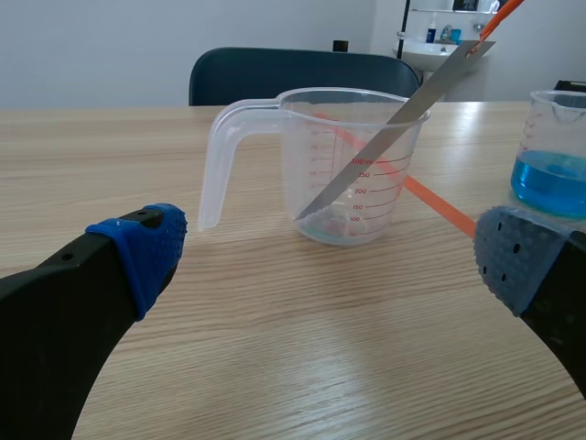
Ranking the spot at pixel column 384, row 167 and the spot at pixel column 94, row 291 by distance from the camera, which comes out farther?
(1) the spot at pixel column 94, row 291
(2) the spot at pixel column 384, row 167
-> (2) the spot at pixel column 384, row 167
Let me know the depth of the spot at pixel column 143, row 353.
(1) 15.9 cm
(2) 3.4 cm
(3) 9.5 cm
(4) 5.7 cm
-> (1) 15.9 cm
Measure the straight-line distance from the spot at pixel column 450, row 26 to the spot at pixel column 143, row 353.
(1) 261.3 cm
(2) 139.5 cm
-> (1) 261.3 cm
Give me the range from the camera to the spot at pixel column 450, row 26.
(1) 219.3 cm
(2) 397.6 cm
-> (1) 219.3 cm
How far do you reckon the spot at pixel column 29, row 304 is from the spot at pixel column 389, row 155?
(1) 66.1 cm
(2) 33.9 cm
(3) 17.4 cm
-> (3) 17.4 cm
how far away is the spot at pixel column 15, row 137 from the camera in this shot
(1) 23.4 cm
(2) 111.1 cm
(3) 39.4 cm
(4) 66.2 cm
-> (3) 39.4 cm
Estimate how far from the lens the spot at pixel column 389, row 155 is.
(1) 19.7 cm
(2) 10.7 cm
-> (1) 19.7 cm
